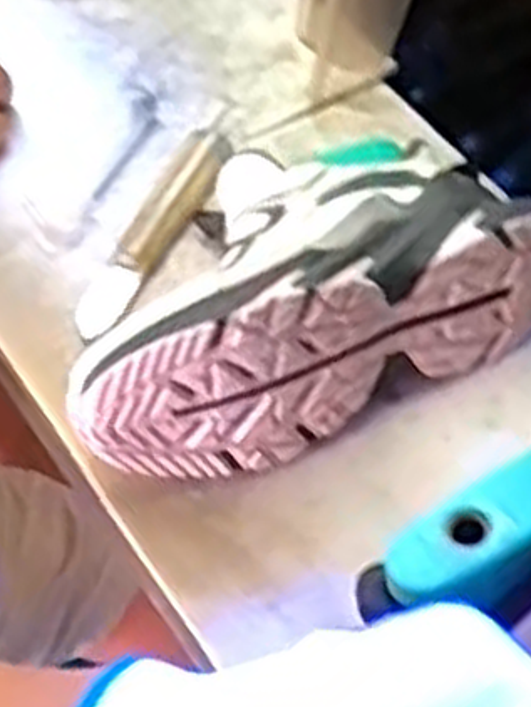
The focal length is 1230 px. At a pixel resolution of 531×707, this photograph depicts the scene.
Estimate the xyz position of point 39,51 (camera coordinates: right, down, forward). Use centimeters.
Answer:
(-14.6, -19.5, 87.3)

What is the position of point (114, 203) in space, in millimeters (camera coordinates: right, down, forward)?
(-88, -86, 767)

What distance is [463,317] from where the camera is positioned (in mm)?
631

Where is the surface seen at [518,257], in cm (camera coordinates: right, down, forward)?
(12.7, -4.8, 62.4)

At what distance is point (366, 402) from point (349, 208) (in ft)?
0.321

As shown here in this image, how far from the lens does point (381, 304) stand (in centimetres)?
60.6

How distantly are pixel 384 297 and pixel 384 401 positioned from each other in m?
0.080

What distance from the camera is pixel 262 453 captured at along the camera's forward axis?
61.8 cm

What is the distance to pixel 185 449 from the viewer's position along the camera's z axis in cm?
60.4

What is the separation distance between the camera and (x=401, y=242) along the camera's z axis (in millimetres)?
606

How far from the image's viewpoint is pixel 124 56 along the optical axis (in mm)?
873

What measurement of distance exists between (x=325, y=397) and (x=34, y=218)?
0.244 meters

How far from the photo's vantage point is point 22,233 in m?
0.760

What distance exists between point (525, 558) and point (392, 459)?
211mm

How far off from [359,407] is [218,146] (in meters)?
0.225

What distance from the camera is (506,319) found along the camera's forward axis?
2.128 ft

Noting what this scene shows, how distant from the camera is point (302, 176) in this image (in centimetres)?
67.6

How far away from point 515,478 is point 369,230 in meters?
0.208
